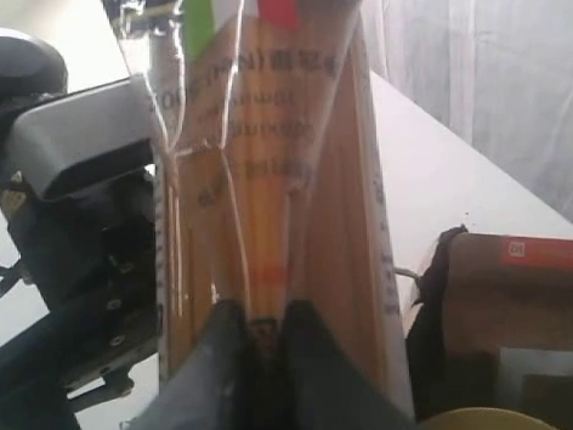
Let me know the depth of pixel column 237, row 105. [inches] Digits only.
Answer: 4.5
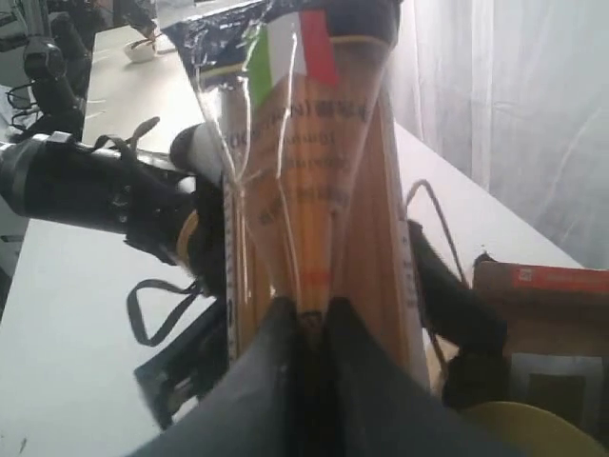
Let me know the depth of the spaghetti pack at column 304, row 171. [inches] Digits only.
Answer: 4.5
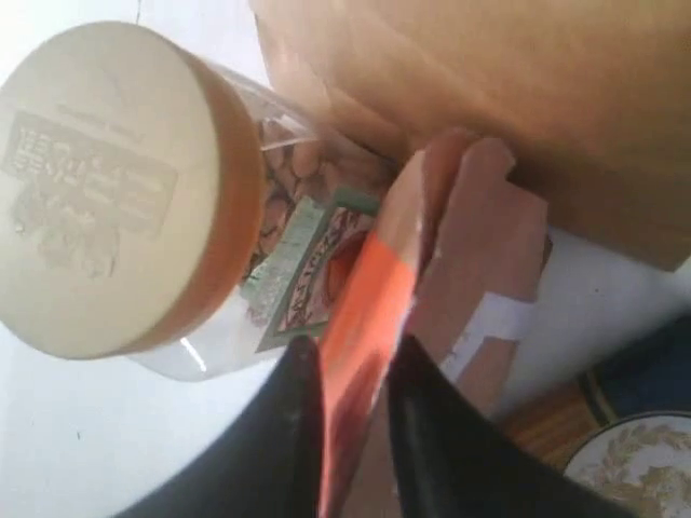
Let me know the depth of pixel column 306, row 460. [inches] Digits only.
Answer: 3.4
